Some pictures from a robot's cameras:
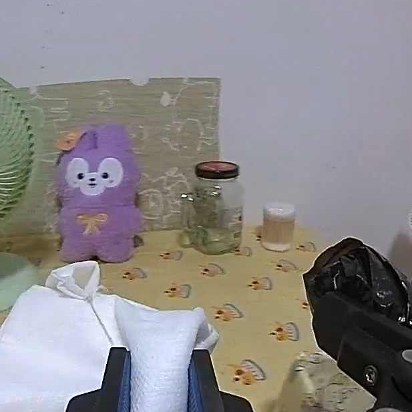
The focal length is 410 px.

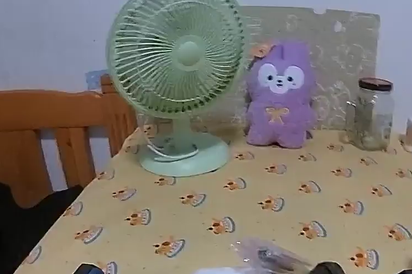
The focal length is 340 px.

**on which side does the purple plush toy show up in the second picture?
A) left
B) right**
B) right

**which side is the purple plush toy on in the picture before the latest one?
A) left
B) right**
A) left

